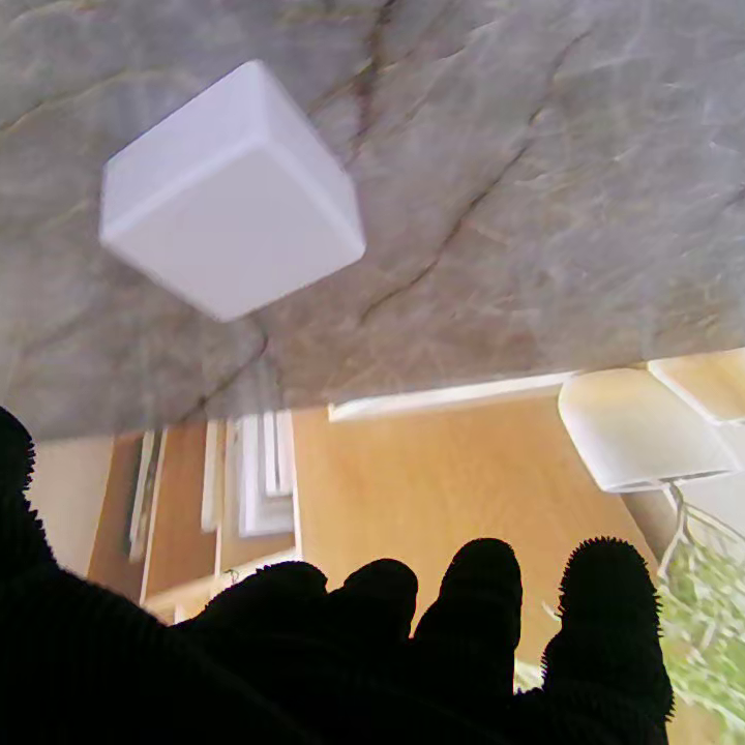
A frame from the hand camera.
Operator: Estimate the white box-shaped container seen at <229, 192>'s real width, not how big it looks in the image. I need it in centimetres.
Robot: It's about 6.5 centimeters across.
Operator: Tell me the distance from the camera to the white box-shaped container seen at <229, 192>. I need it in centimetres.
Robot: Its depth is about 15.0 centimeters.
